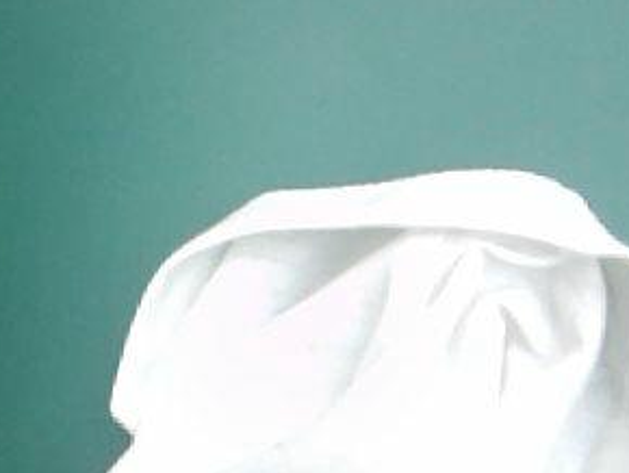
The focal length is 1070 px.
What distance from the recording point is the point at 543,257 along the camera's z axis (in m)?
0.216

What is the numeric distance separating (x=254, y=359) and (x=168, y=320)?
20 millimetres

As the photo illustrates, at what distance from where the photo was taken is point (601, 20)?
0.221m

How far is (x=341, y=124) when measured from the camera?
22.4cm

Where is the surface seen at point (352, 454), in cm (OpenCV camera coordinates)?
(0.8, 4.4, 21.4)

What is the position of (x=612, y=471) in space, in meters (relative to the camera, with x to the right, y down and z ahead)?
(0.060, 0.047, 0.216)

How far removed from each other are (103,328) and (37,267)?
1.9 centimetres

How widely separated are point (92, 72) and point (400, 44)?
2.56 inches

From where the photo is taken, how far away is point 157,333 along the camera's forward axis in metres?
0.224

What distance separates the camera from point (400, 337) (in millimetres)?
215

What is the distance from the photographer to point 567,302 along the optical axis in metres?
0.216

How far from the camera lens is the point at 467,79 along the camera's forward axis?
22.3cm

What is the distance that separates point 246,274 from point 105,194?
3.5 cm

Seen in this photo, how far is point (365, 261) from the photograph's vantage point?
0.220 metres

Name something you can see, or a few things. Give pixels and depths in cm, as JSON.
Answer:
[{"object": "T-shirt", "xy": [387, 363], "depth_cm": 21.5}]
